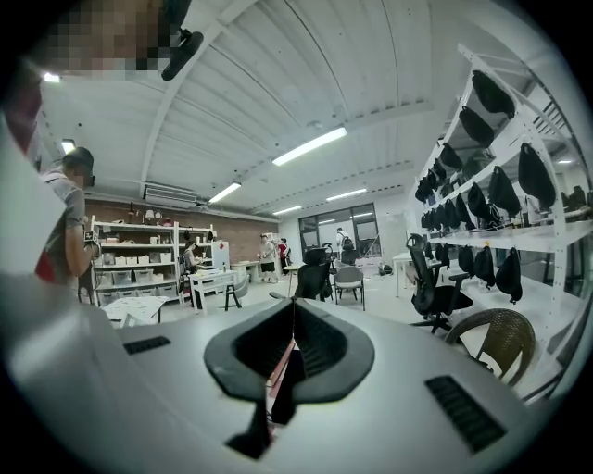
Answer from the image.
3D dist the surface at column 404, row 226 to the surface at column 258, row 179:
4.75 m
farther target (the surface at column 334, row 135, the surface at column 184, row 297):
the surface at column 184, row 297
estimated 3D distance, the surface at column 334, row 135 to the surface at column 264, row 122:
1.00 m
